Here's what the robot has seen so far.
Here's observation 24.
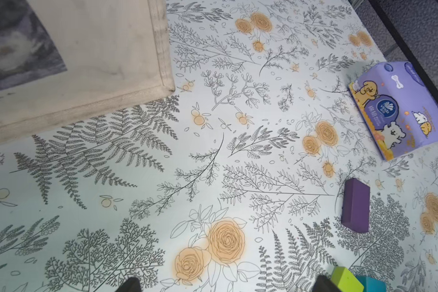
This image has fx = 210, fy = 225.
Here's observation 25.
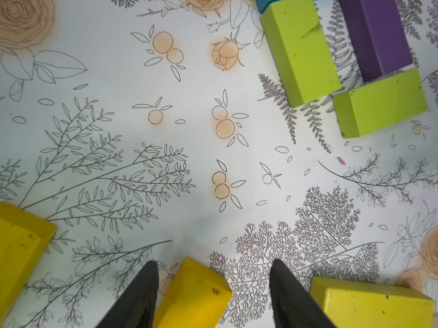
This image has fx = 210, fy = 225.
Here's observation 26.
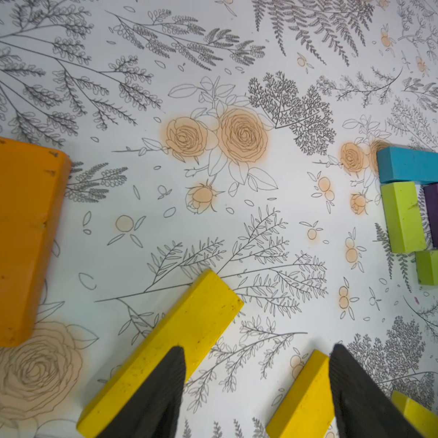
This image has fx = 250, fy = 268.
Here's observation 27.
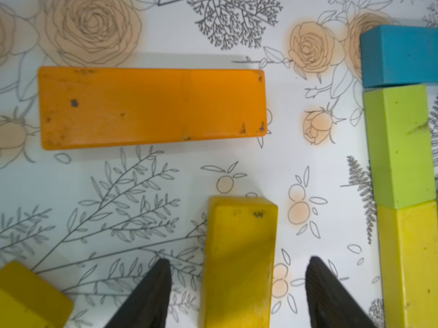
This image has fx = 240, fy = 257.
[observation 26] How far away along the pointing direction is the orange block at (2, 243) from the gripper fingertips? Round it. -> 3 cm.
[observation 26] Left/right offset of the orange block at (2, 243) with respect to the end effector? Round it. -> Left 11 cm.
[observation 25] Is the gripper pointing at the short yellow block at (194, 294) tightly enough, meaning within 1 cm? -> No.
